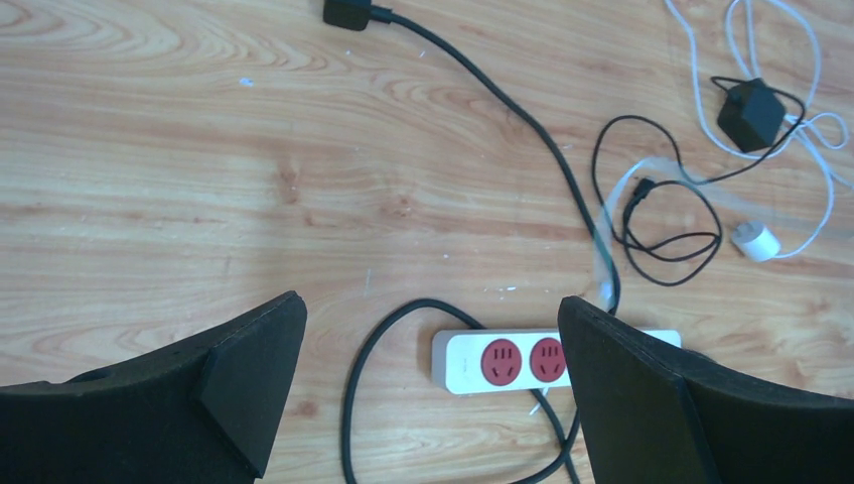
gripper advance to level with the cream-white power strip: 7.0 centimetres
left or right the cream-white power strip: right
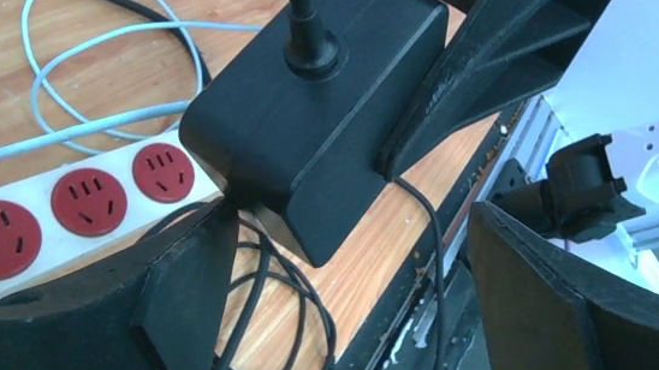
gripper advance to level with the power strip at <16, 234>: 3.3 centimetres
left or right the power strip at <16, 234>: left
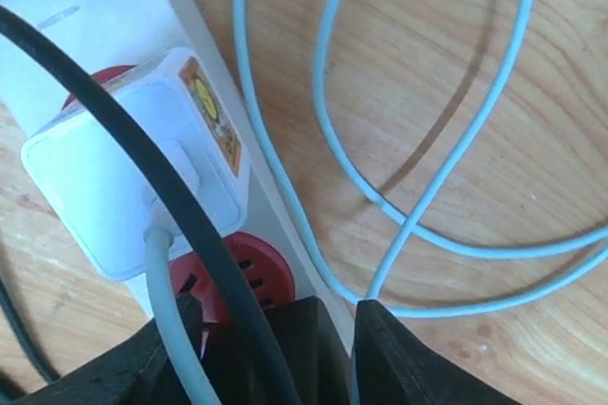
gripper advance to level with the red outlet at <263, 266>: 0.9 centimetres
